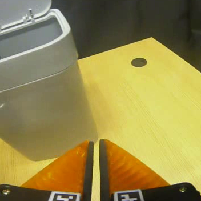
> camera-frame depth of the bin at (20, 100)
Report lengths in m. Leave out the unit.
0.234
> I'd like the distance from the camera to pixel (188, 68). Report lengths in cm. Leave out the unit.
55.5
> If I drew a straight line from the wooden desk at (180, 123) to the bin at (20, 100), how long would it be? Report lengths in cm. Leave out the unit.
35.3
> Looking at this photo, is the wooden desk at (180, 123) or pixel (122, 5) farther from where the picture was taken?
pixel (122, 5)
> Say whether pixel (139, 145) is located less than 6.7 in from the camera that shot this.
no
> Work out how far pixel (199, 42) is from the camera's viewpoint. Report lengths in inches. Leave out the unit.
29.7
